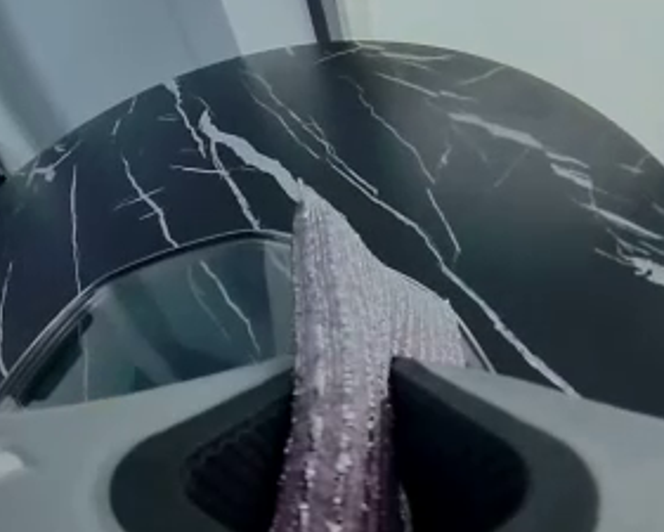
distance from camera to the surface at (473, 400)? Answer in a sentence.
The depth is 0.08 m.
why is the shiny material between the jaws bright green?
it isn't green, it's a silvery purple
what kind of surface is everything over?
it's a dark, marble-look tabletop with white veins and a curved edge.
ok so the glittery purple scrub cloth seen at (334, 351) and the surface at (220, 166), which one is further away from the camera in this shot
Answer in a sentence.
I think the surface at (220, 166).
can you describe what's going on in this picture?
a gripper with dark pads is at the bottom of the view, with a sparkly, ribbed purplish piece of material between its jaws. behind it there's a dark rounded surface with white veins, and a clear rimmed item sits on it. the background past the edge is pale and blurry.
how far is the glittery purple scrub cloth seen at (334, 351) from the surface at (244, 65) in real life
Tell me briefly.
Somewhere around 0.49 m.
